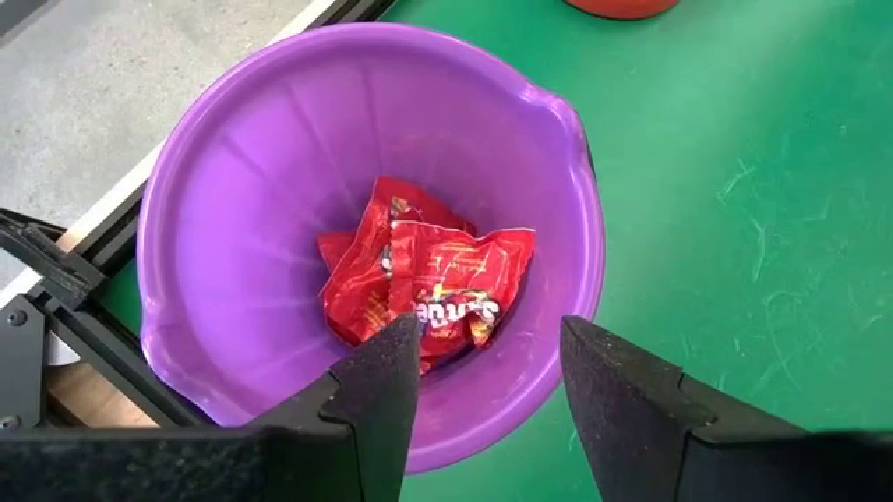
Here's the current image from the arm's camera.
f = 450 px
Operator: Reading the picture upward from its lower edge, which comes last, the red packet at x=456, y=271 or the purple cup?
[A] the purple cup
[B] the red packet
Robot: [A]
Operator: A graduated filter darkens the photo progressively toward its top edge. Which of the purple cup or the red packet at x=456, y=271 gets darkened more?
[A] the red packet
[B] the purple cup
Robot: [B]
